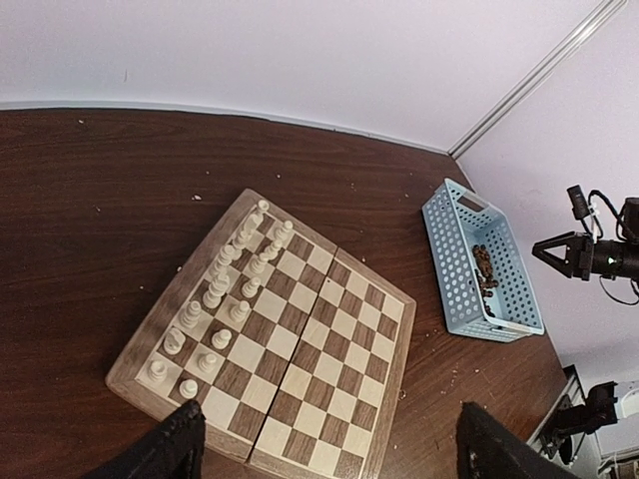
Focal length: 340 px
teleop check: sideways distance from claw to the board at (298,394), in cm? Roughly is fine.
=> Estimate: 3 cm left.
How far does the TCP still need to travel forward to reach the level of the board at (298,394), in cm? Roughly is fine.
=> Approx. 16 cm.
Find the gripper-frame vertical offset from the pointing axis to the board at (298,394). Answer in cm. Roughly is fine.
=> The gripper should go 18 cm down.
